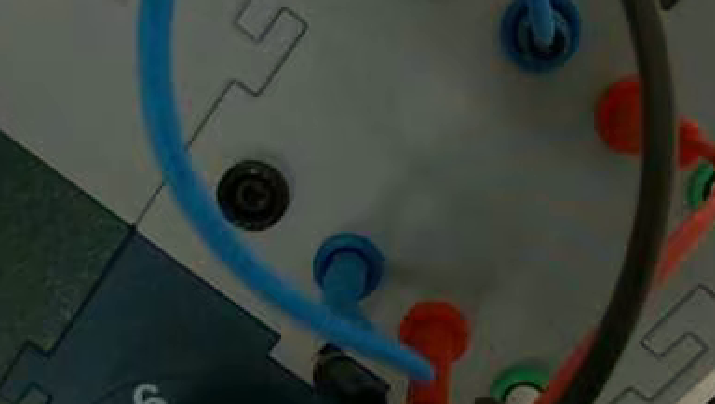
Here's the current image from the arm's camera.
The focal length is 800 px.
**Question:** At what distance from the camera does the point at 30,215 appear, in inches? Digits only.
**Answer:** 6.4

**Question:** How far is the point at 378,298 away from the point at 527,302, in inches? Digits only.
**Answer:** 1.2

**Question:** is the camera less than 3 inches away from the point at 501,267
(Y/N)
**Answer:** N

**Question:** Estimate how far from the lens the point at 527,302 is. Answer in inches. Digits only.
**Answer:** 6.1

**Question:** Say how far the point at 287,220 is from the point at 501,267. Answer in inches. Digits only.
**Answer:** 1.7

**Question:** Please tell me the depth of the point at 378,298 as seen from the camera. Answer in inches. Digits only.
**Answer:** 6.2

